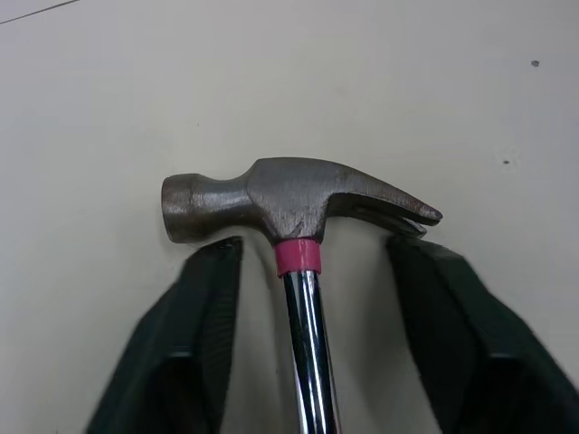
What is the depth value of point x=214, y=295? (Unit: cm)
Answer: 7 centimetres
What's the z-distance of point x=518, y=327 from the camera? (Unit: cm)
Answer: 6 centimetres
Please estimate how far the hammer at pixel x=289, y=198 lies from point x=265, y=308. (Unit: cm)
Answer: 3 centimetres
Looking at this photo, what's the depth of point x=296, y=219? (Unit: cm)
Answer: 9 centimetres
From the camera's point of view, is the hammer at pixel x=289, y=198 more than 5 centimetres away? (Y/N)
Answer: Y
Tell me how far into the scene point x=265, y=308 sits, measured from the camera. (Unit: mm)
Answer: 101 millimetres
